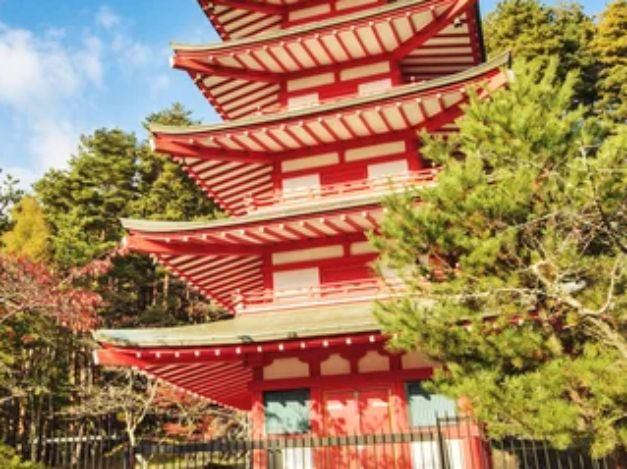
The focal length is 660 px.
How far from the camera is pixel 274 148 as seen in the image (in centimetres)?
1471

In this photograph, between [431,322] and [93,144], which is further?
[93,144]

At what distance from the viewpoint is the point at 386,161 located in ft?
47.2

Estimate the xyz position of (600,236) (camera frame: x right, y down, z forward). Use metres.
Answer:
(3.96, 0.00, 9.97)

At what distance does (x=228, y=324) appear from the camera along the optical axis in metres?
13.1

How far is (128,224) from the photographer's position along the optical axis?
13553 millimetres

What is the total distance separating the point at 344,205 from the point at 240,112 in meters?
6.08

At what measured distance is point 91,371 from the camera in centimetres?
2856

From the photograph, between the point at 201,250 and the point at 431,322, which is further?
the point at 201,250

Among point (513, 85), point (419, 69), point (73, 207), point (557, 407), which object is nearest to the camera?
point (557, 407)

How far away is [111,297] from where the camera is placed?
28876 millimetres

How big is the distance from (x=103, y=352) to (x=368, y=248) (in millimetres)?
5622

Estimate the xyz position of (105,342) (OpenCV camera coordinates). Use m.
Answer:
(-3.92, 2.03, 12.06)

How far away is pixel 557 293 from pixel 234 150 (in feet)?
27.3

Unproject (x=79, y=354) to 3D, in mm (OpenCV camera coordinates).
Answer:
(-10515, 5400, 28747)

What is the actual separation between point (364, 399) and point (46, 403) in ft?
67.5

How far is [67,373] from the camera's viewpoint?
28.1 m

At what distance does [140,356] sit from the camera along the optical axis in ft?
40.4

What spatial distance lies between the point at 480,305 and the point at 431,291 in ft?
2.16

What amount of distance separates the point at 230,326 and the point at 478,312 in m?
5.34

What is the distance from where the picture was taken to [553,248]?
28.9ft

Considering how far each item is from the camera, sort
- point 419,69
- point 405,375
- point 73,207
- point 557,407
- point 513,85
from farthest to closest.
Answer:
point 73,207 → point 419,69 → point 405,375 → point 513,85 → point 557,407

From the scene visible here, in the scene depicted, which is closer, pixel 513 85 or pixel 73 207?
pixel 513 85
